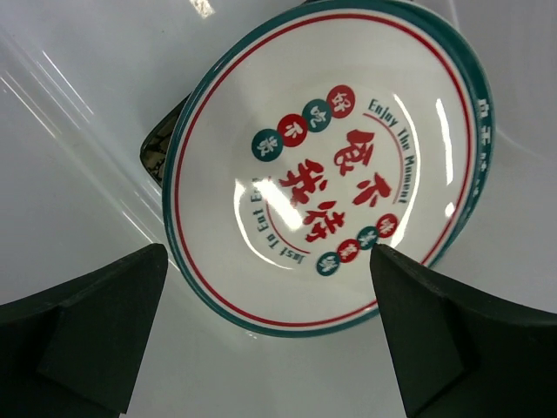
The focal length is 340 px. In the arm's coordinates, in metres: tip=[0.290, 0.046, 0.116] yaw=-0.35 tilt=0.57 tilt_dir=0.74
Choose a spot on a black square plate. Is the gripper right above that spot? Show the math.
Black square plate: pixel (154, 149)
Going straight down, the gripper lands at: (244, 207)
Error right in the image ≈ -0.047 m
Error up in the image ≈ 0.032 m
Image right, in the arm's axes = (cos(yaw), sin(yaw)) = (cos(-0.35), sin(-0.35)) = (0.939, -0.343)
Image up, in the arm's axes = (-sin(yaw), cos(yaw)) = (0.343, 0.939)
Move = error right * image right + error up * image up = -0.047 * (0.939, -0.343) + 0.032 * (0.343, 0.939) = (-0.033, 0.046) m
Goal = tip + move = (0.290, 0.046) + (-0.033, 0.046) = (0.257, 0.092) m
Distance to move = sqrt((-0.033)^2 + 0.046^2) = 0.057 m
Lined up (within 0.02 m)? 0.057 >= 0.02, so no
